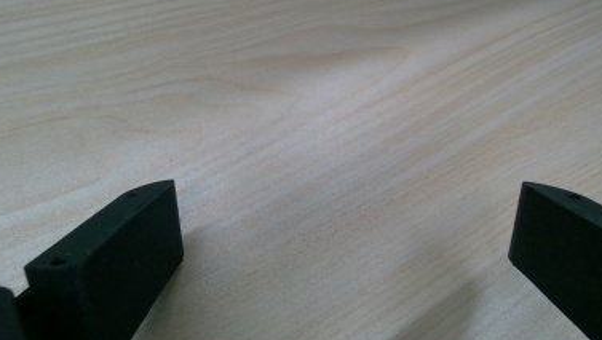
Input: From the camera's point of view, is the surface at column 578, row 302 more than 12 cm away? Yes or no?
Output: no
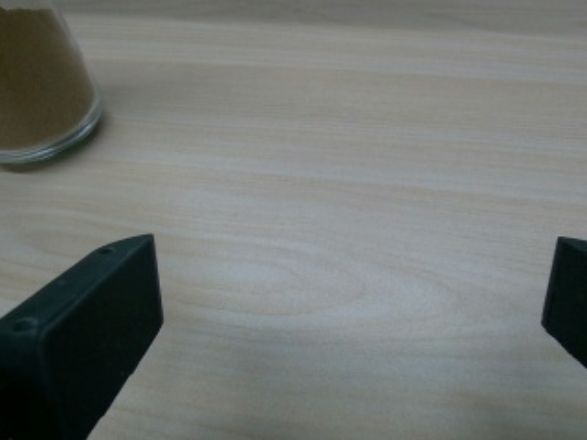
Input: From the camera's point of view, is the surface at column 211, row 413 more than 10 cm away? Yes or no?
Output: no
